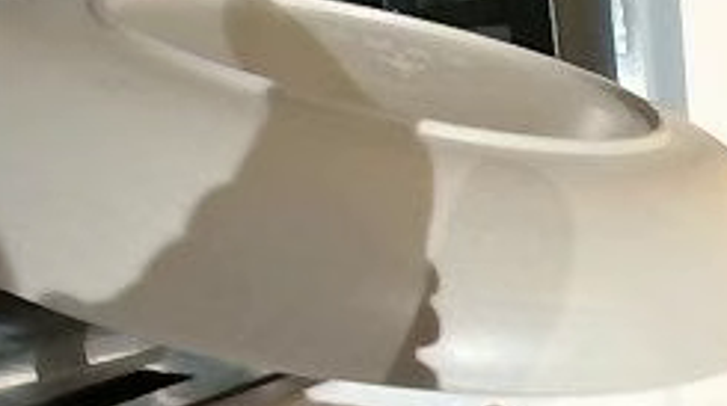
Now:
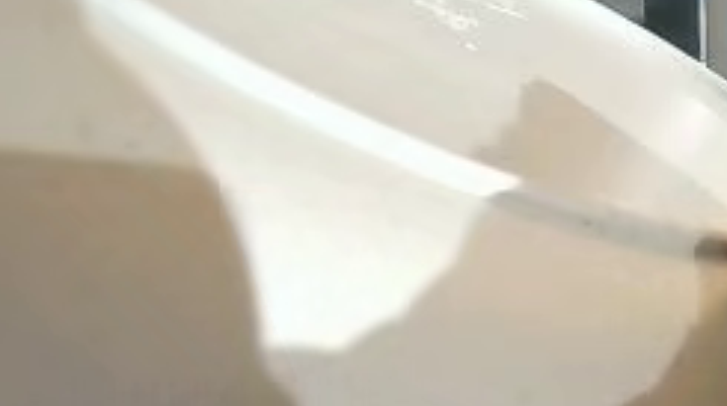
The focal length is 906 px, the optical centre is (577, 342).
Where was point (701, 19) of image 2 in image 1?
[555, 34]
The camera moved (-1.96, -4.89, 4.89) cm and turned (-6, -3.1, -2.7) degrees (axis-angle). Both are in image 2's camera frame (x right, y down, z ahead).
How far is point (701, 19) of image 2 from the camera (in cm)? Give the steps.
Match in image 1: (555, 34)
Lens distortion: small
Without the rotation = (555, 34) rotated by (6, 3.1, 2.7) degrees = (622, -76)
Parallax in y = -76 - 19 = -95 px
Pixels from centre = -76 - 342 = -418 px
Depth = (focal length * move down - pixels from centre * move ahead) / parallax = (906 * (-4.89) - (-418) * 4.89) / (-95) = (-4430.34 - (-2044.02)) / (-95) = -2386.32 / (-95) = 25.1 cm
